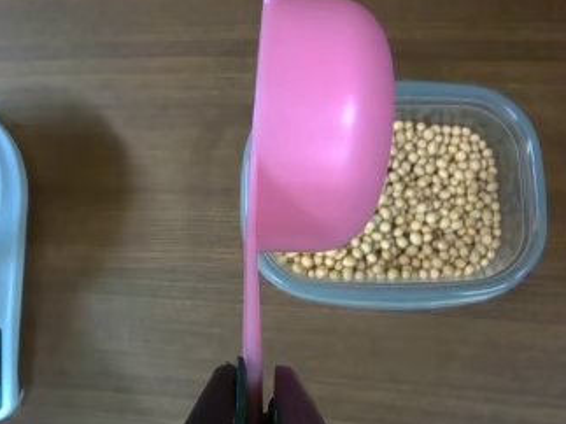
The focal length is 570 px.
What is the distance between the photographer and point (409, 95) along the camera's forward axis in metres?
0.315

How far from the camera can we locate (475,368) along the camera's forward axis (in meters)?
0.363

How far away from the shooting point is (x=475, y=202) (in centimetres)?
34.0

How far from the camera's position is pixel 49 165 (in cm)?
40.2

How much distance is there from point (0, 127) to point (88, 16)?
10.6 cm

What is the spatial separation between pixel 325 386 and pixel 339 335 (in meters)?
0.033

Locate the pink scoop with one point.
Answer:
[314, 116]

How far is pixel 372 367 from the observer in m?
0.368

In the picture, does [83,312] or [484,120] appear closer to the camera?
[484,120]

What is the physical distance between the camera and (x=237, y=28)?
0.405m

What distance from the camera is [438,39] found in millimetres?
393

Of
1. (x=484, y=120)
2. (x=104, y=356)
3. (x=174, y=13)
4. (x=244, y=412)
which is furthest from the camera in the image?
(x=174, y=13)

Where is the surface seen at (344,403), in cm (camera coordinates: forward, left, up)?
(36.6, -3.8, -12.1)

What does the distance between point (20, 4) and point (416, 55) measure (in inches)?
11.87

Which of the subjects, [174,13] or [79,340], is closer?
[79,340]

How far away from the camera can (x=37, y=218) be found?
1.302 ft

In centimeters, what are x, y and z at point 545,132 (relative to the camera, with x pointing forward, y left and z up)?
(37.9, -17.3, 5.3)

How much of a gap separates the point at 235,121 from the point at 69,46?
0.142 meters
